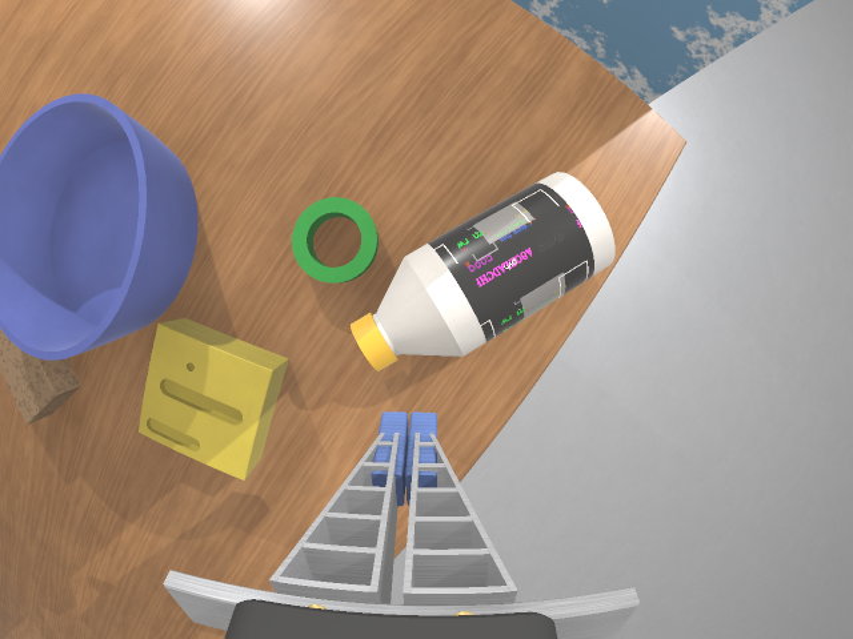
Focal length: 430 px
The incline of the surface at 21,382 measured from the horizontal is 0 degrees.
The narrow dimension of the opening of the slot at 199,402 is 0.01m.
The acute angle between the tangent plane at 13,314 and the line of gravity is 3 degrees.
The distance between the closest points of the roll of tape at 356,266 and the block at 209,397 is 0.05m.
